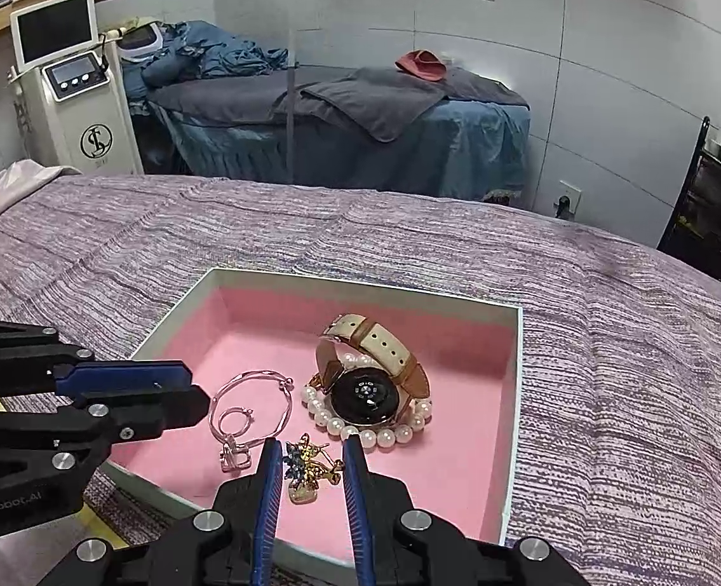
### Quick check: how far is pixel (83, 472) from pixel (352, 567)?
1) 17.7 cm 2) 4.0 cm 3) 8.4 cm
3)

### distance camera pixel (83, 472)
1) 21.2 cm 2) 4.1 cm 3) 12.3 cm 4) 7.1 cm
4)

### Could you estimate how far pixel (279, 373) is from the camera?
1) 23.2 cm 2) 107.5 cm 3) 10.8 cm 4) 49.9 cm
1)

